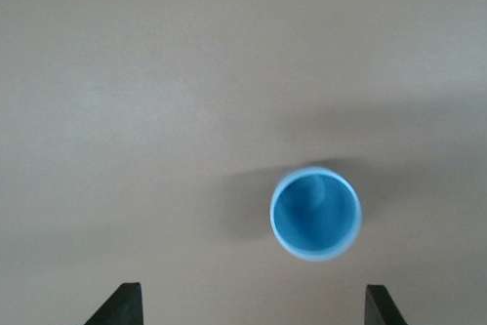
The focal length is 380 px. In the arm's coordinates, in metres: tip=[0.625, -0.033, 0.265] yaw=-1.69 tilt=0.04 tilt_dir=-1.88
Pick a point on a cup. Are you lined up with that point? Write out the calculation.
Cup: at (314, 206)
Where the gripper would land: (260, 198)
Error right in the picture ≈ 0.061 m
Error up in the picture ≈ -0.010 m
Picture right, in the arm's axes = (cos(yaw), sin(yaw)) = (cos(-1.69), sin(-1.69)) = (-0.119, -0.993)
Picture up, in the arm's axes = (-sin(yaw), cos(yaw)) = (0.993, -0.119)
Move = error right * picture right + error up * picture up = 0.061 * (-0.119, -0.993) + (-0.010) * (0.993, -0.119) = (-0.017, -0.059) m
Target = tip + move = (0.625, -0.033) + (-0.017, -0.059) = (0.608, -0.092) m
Distance to move = sqrt((-0.017)^2 + (-0.059)^2) = 0.061 m
Lined up (within 0.02 m)? 0.061 >= 0.02, so no
